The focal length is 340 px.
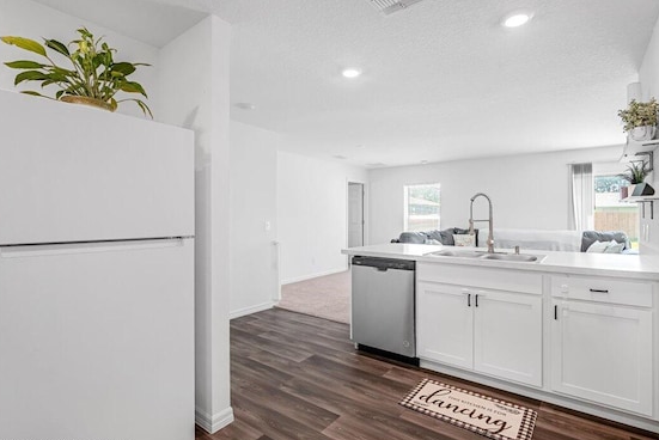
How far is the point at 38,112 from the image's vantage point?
1.31m

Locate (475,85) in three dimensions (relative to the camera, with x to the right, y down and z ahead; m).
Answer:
(1.31, -1.21, 2.99)

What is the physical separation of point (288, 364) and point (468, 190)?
5.73m

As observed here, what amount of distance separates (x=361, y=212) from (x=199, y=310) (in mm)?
6763

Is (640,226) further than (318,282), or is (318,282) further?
(318,282)

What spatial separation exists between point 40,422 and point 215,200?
1.20 meters

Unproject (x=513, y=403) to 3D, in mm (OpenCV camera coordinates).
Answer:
(1200, 1191, 2190)

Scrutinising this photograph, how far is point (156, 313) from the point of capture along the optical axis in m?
1.65

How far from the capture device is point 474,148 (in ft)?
19.5

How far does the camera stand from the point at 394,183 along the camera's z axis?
8247mm

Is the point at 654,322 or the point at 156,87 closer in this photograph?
the point at 654,322

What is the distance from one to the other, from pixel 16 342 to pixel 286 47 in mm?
2141

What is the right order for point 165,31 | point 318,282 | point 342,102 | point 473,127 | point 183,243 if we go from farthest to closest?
point 318,282 > point 473,127 > point 342,102 > point 165,31 > point 183,243

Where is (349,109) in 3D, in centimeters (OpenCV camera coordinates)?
(23, -122, 376)

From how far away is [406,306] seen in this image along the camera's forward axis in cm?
279

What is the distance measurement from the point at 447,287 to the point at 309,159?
473 centimetres

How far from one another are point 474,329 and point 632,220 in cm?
534

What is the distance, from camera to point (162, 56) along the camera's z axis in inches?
94.9

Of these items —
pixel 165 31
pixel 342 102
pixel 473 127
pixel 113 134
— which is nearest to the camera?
pixel 113 134

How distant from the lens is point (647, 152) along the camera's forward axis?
212 cm

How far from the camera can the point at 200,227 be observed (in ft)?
6.82

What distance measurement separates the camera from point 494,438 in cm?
185
